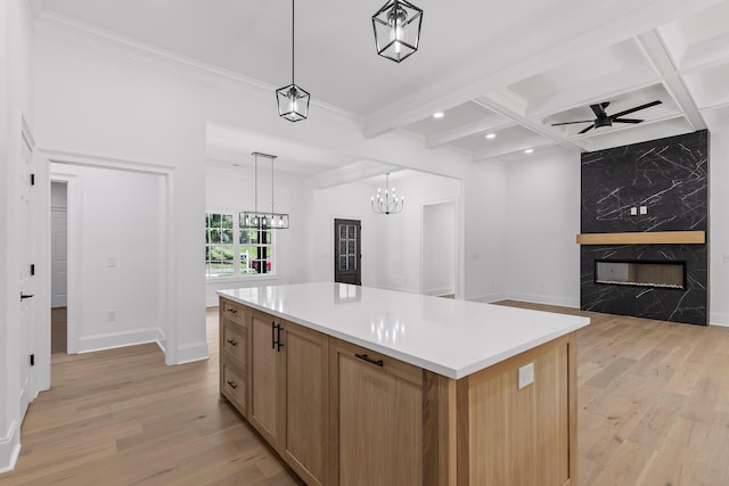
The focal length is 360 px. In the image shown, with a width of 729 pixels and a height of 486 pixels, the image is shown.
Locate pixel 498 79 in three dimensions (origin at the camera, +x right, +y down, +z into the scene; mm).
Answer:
(1275, -1563, 3461)

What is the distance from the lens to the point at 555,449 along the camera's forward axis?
1530mm

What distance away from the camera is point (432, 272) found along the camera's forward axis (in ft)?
30.4

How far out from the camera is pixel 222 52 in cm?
343

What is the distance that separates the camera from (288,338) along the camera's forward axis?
1839 millimetres

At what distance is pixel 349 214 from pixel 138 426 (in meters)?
6.85

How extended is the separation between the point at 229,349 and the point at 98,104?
2.46 metres

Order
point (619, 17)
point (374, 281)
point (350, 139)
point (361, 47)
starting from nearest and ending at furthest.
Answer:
point (619, 17)
point (361, 47)
point (350, 139)
point (374, 281)

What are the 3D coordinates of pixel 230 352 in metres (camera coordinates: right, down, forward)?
(-0.94, 0.77, 2.56)

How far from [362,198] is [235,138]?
4.26 m

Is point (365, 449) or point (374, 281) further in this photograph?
point (374, 281)

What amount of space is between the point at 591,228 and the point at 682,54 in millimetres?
3408

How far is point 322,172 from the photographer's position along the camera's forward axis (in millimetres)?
7754

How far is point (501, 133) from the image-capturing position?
5.86 meters

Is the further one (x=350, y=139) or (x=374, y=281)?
(x=374, y=281)

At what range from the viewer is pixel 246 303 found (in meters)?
2.26

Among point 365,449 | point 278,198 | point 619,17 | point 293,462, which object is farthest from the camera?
point 278,198

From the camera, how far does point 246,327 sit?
2.31 m

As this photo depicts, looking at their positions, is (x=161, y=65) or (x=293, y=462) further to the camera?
(x=161, y=65)

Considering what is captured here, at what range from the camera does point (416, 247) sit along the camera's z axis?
340 inches

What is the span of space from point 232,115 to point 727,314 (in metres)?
7.15

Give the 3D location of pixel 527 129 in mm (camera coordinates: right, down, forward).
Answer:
(2415, -1683, 5367)

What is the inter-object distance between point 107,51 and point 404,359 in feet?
12.3
